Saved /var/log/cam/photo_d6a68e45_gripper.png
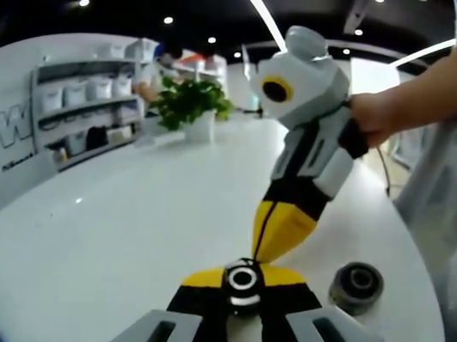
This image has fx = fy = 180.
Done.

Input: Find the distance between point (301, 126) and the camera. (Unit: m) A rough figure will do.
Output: 0.16
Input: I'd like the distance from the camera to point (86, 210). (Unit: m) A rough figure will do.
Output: 0.26
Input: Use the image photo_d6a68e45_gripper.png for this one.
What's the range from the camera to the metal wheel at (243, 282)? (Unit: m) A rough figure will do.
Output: 0.10
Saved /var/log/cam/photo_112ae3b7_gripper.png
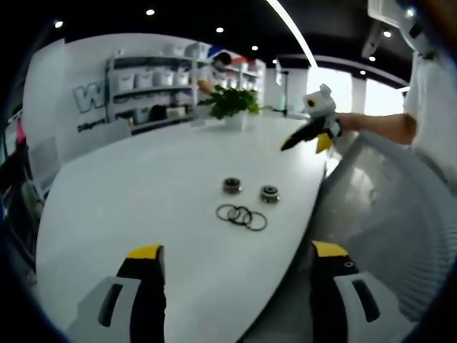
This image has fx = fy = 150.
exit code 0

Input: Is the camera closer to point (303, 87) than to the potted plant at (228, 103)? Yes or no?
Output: No
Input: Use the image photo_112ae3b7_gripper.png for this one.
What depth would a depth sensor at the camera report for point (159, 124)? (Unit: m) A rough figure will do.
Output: 2.47
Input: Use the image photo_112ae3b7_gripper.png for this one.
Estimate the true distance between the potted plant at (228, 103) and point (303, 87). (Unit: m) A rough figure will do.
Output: 4.86
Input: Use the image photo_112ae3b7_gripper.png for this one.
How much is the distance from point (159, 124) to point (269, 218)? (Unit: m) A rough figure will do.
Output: 2.82
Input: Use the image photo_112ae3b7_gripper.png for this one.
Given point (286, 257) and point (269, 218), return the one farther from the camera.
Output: point (269, 218)
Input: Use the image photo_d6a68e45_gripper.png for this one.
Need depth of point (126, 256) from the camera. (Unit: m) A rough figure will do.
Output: 0.16
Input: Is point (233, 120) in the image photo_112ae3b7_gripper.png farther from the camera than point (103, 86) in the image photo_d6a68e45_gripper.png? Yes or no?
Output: No
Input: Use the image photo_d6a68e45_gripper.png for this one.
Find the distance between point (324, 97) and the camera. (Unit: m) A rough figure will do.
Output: 0.12
